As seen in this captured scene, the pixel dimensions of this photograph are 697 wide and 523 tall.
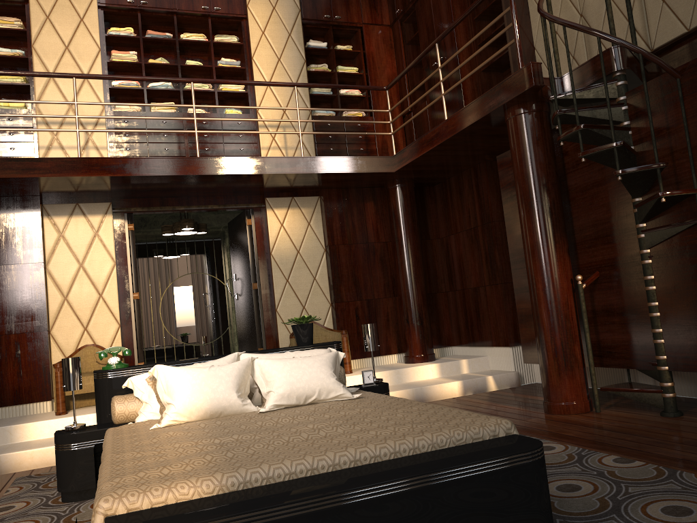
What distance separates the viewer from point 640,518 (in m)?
2.12

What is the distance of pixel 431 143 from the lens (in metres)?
5.30

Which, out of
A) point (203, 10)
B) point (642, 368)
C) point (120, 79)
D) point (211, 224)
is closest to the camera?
point (642, 368)

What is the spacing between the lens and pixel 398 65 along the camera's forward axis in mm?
7050

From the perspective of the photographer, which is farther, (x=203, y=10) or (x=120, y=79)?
(x=203, y=10)

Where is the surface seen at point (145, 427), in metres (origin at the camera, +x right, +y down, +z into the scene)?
(-1.02, 0.84, 3.04)

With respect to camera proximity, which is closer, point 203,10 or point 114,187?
point 114,187

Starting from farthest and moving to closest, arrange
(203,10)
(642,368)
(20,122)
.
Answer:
(203,10), (20,122), (642,368)

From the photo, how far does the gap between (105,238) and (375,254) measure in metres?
2.73

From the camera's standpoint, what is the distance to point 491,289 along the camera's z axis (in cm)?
598

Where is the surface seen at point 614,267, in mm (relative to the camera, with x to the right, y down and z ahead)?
(1799, 44, 4086)

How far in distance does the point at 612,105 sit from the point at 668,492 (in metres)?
2.50

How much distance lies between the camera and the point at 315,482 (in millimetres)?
1841

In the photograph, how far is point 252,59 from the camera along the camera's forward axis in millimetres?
6440

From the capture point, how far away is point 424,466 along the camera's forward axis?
74.6 inches

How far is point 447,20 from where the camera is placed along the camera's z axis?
19.9 feet

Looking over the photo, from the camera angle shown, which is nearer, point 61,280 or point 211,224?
point 61,280

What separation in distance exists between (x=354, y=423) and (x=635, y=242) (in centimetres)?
249

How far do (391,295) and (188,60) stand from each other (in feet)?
10.8

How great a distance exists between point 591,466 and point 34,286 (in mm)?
4717

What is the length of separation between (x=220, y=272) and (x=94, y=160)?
10.1ft

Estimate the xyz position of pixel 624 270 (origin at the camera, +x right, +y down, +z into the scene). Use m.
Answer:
(1.83, 0.06, 4.01)

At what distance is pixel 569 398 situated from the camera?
4123mm
